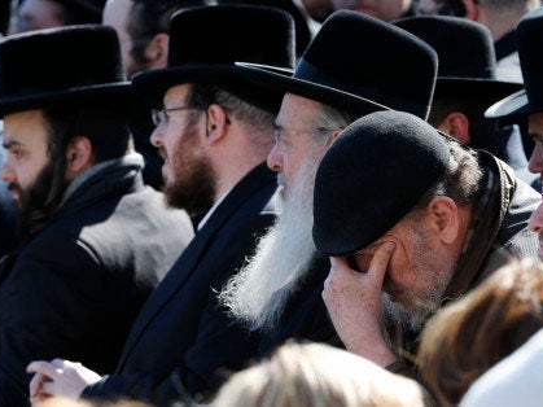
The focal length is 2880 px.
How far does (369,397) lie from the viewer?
188 inches

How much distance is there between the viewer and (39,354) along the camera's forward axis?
10918 mm

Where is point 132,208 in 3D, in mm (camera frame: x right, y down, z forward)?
(-563, 18, 11698)

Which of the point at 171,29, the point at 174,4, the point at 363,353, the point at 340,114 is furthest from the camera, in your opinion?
the point at 174,4

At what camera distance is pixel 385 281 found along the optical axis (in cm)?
819

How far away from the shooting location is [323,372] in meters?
4.78

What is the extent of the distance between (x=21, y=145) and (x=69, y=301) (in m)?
1.69

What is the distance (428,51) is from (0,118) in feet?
11.0

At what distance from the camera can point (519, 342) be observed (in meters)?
5.37

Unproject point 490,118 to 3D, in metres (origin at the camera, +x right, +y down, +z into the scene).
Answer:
(0.85, -0.33, 11.14)

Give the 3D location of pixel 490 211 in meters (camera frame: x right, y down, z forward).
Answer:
(0.62, 0.02, 8.16)

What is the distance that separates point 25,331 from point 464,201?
3181mm

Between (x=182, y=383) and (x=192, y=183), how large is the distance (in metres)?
2.07

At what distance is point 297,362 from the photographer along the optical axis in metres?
4.84

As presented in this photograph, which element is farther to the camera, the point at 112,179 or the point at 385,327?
the point at 112,179

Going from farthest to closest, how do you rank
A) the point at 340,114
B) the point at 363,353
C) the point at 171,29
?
the point at 171,29 → the point at 340,114 → the point at 363,353

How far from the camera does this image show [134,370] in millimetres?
10026

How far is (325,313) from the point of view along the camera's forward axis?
884 centimetres

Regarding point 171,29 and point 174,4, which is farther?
point 174,4

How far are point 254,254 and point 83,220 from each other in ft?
5.76

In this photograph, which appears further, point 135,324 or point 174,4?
point 174,4

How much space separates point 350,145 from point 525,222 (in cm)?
75

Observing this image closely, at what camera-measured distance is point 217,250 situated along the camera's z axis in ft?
32.7
